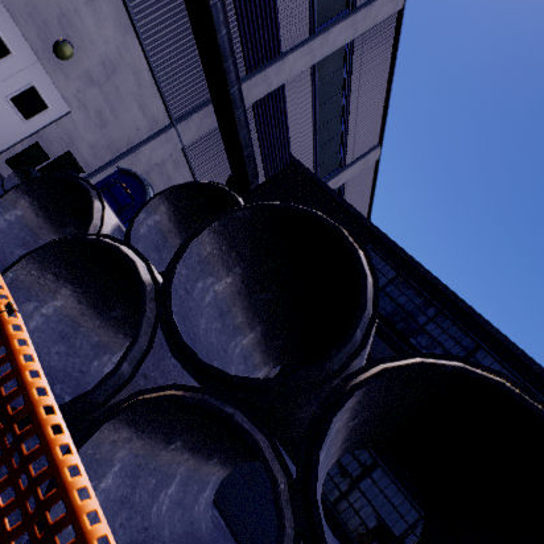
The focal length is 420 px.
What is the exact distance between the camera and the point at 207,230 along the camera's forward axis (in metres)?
4.29

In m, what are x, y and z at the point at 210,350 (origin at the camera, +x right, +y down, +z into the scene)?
(-0.80, 1.00, 5.34)

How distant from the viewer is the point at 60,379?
536cm

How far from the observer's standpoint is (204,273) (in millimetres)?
4705

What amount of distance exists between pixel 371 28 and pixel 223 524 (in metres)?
17.0

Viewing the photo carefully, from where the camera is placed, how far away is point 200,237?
14.0ft

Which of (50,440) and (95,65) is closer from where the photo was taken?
(50,440)

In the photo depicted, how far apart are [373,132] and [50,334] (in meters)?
19.6

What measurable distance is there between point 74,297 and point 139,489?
95.5 inches

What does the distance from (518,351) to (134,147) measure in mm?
11887

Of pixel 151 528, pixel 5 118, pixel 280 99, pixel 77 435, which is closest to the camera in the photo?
pixel 77 435

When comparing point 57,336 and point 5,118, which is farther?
point 5,118

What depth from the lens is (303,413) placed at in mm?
4139

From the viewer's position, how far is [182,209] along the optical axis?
7.12 m

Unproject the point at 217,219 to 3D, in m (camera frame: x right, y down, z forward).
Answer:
(-0.58, -0.54, 4.30)

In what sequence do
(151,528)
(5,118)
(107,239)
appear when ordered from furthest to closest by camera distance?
(5,118) → (151,528) → (107,239)

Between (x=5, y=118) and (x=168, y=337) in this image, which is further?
(x=5, y=118)

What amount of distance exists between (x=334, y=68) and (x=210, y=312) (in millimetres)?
14530

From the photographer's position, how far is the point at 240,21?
12.5 meters

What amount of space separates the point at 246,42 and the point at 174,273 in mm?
11534

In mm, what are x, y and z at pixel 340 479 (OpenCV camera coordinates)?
(1476, 4648, 9669)

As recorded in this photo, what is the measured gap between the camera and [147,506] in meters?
4.95

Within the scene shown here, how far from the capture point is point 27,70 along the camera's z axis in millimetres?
9707
